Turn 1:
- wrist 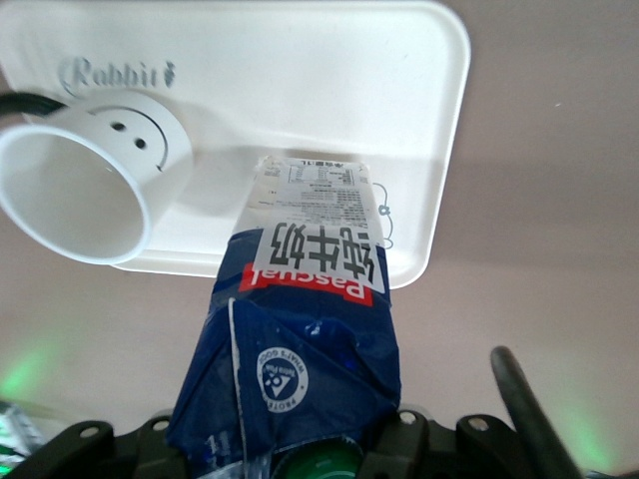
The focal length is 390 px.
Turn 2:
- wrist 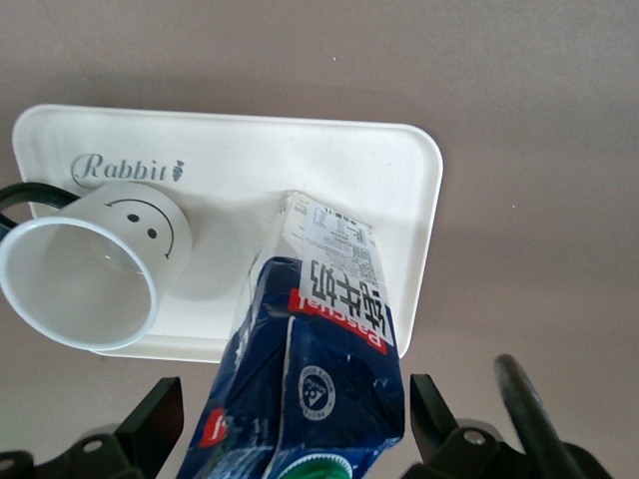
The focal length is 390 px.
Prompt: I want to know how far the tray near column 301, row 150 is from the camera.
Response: roughly 28.0 centimeters

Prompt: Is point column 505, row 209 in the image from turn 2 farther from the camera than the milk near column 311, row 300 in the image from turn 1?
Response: yes

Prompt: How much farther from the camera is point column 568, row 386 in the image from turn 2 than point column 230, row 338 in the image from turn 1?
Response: 26.0 centimeters

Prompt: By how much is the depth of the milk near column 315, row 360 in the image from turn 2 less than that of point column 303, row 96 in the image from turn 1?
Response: 11.7 centimeters

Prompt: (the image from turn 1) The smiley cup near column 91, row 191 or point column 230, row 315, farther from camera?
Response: the smiley cup near column 91, row 191

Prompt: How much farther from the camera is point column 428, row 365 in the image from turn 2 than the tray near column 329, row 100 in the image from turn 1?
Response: 10.9 centimeters

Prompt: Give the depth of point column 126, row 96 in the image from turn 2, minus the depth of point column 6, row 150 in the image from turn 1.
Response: 5.8 centimeters

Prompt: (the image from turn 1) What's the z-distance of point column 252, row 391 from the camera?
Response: roughly 10.8 centimeters

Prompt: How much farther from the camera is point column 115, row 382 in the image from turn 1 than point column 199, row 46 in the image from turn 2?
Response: 25.5 centimeters

